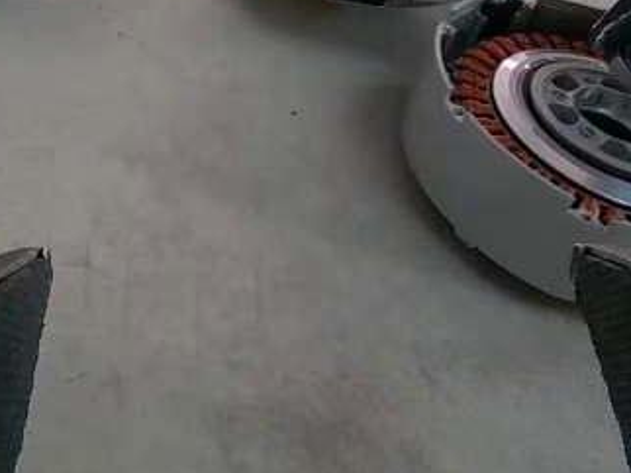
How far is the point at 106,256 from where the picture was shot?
15.6cm

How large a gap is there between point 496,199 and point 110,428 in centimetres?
9.0

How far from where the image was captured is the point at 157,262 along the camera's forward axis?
0.520 ft

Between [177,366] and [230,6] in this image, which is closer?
[177,366]

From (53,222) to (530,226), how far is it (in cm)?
9.9

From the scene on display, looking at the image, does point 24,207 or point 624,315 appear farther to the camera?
point 24,207

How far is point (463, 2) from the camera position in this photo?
20.3cm

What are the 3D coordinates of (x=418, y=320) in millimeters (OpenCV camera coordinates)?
(21, 18, 167)

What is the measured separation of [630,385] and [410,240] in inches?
3.61

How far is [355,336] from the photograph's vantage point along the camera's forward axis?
160 millimetres

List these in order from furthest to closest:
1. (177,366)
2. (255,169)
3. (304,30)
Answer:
(304,30) > (255,169) > (177,366)

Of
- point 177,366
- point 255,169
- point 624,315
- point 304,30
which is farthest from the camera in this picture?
point 304,30

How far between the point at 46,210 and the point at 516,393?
104 millimetres

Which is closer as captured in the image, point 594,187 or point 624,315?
point 624,315

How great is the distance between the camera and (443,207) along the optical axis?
0.175 meters

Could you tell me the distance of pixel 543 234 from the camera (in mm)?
163

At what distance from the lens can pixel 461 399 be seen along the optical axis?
0.514 ft

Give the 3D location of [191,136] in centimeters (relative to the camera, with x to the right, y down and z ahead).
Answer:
(-3.0, -2.4, 18.7)

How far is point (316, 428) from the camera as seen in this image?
144 millimetres

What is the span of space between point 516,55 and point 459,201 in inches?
2.11

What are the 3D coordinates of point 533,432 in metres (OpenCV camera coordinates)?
(0.042, 0.038, 0.155)

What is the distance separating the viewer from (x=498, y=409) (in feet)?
0.516

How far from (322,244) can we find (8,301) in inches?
3.80
